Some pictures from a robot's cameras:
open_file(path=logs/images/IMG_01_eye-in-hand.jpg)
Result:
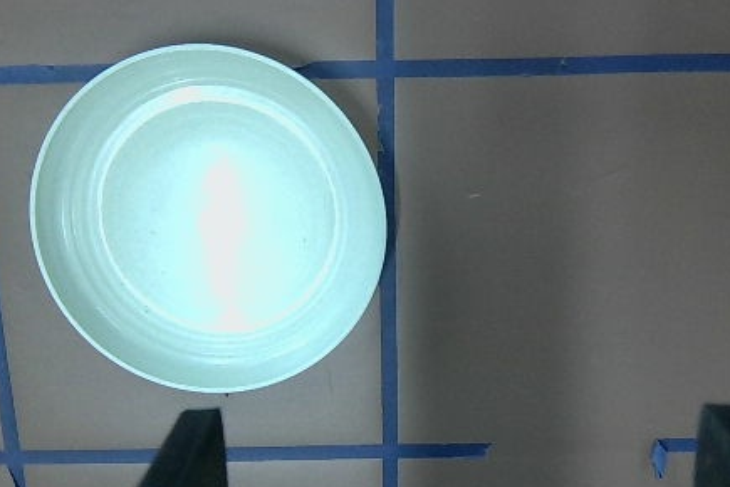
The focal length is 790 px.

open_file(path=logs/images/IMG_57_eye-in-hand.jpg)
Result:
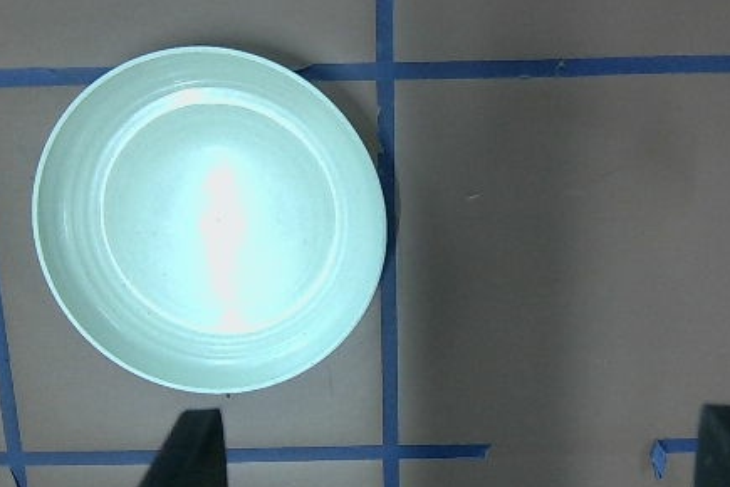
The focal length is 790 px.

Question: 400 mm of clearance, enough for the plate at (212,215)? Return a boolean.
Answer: True

